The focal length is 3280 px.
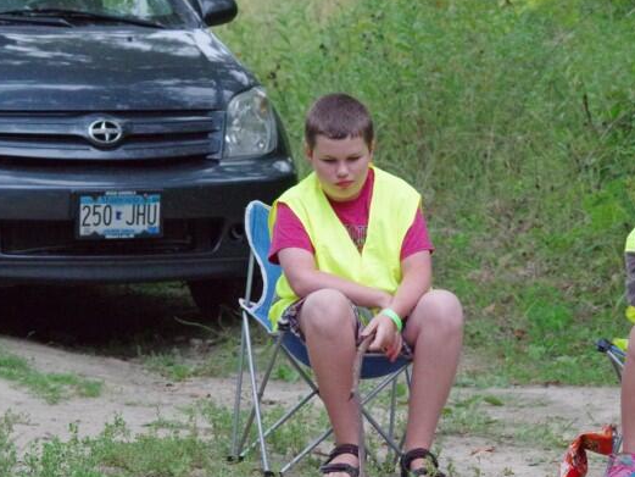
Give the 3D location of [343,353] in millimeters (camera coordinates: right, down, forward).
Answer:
(72, 321, 9210)

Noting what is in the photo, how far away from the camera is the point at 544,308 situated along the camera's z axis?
1407cm

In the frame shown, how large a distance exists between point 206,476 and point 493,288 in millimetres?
5544

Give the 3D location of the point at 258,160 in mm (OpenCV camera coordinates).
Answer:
(-237, -316, 13312)

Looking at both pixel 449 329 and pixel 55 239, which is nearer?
pixel 449 329

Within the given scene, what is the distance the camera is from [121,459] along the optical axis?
949 centimetres

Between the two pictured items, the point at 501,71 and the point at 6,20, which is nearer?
the point at 6,20

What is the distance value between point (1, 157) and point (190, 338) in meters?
2.02

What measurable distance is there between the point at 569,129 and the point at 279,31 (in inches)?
106

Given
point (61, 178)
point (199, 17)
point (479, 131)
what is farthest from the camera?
point (479, 131)

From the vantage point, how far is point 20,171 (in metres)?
12.4

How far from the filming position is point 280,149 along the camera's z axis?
13595mm

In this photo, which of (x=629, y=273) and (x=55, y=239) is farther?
(x=55, y=239)

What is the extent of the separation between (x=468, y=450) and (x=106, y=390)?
176cm

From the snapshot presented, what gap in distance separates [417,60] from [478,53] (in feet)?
1.21

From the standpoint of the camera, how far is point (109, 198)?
12512 mm

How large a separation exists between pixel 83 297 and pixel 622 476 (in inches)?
269

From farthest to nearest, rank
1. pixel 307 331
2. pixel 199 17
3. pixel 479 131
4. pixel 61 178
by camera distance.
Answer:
pixel 479 131
pixel 199 17
pixel 61 178
pixel 307 331

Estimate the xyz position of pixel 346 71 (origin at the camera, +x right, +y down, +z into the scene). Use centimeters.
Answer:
(16, -93, 1836)

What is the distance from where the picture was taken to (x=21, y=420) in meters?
10.6

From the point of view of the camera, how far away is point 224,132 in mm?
13202

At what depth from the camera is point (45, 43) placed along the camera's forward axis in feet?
43.9

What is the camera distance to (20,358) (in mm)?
12322
